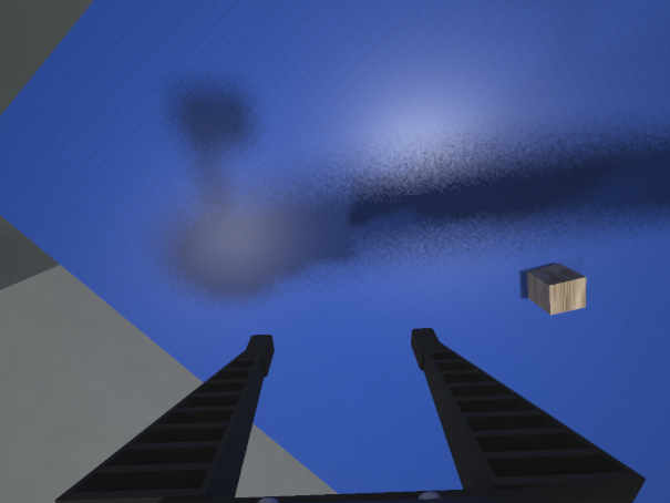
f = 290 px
Going by depth from the camera, is the spot at pixel [483, 23] the nearer one relative to the spot at pixel [419, 443]?
=> yep
Could you work out the distance between the spot at pixel [634, 139] and the cube @ [556, 288]?
=> Around 4.8 in, point to point.
what depth is the cube @ [556, 288] at
=> It's roughly 8.5 in from the lens.
Give me the range from the camera to the spot at pixel [347, 41].
=> About 7.3 in.
Checking: how far is the spot at pixel [74, 47] from my camera right now?
=> Roughly 7.3 in.
what depth is the spot at pixel [634, 139] at
=> Depth: 8.1 in.
